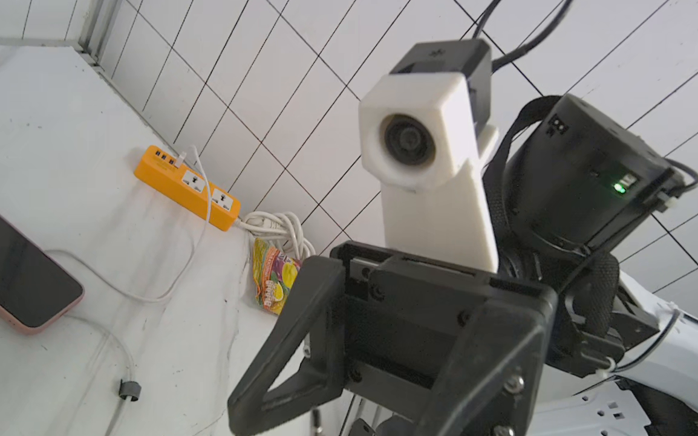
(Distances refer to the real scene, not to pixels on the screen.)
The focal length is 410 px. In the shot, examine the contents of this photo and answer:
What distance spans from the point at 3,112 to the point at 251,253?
0.37m

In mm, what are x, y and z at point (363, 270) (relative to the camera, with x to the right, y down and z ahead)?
(6, 23, 183)

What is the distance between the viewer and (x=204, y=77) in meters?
0.69

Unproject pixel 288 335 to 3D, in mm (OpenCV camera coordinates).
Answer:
(-23, 43, 151)

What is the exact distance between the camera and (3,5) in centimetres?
54.4

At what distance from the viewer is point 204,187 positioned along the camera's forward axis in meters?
0.61

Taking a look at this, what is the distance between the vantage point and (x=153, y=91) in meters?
0.71

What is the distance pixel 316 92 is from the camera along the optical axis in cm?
65.2

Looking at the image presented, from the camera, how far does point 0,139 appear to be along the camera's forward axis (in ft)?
1.46

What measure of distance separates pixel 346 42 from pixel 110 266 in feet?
1.42

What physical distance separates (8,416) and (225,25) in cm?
57.2

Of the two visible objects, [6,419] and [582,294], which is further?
[6,419]

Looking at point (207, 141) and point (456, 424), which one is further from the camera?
point (207, 141)

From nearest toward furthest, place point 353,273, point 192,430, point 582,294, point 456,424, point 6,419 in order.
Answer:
point 456,424
point 353,273
point 582,294
point 6,419
point 192,430

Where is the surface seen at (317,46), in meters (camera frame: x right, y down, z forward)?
(-0.051, -0.235, 0.632)

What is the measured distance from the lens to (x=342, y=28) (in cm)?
61.8

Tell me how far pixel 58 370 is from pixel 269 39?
0.52 metres

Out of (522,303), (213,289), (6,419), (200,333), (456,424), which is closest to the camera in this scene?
(456,424)

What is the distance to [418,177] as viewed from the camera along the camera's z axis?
149 millimetres

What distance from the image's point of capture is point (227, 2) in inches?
25.35

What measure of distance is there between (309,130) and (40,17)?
0.44 m

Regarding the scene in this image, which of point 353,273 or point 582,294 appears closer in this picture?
point 353,273

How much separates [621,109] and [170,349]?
60.2cm
